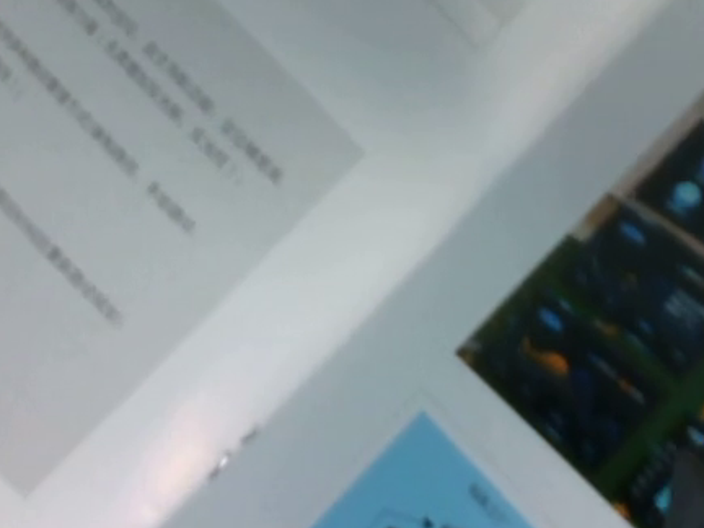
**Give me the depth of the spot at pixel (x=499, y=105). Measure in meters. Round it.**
0.16 meters

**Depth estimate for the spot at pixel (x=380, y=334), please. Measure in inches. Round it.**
6 inches

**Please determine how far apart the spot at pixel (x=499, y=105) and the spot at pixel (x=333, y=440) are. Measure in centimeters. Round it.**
6 centimeters

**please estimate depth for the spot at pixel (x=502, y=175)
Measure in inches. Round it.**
6 inches

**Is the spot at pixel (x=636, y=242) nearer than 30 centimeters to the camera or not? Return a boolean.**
true

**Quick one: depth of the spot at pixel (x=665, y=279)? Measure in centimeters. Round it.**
15 centimeters

